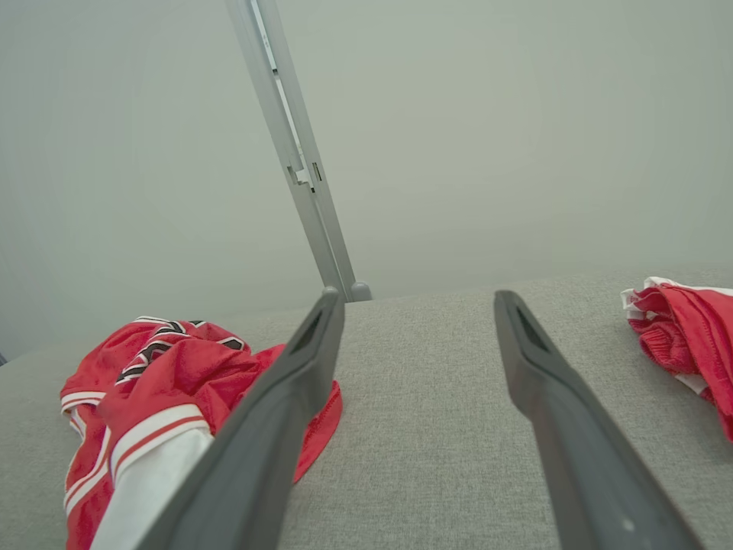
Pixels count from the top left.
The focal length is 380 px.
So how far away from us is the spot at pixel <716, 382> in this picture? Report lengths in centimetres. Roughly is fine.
20 cm
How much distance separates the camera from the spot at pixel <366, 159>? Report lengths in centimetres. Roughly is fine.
71 cm
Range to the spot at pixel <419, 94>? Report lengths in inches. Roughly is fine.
25 in
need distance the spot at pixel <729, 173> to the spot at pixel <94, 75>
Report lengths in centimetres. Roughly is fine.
119 cm
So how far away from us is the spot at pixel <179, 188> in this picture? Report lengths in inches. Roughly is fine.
32 in
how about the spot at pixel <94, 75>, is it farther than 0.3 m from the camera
yep
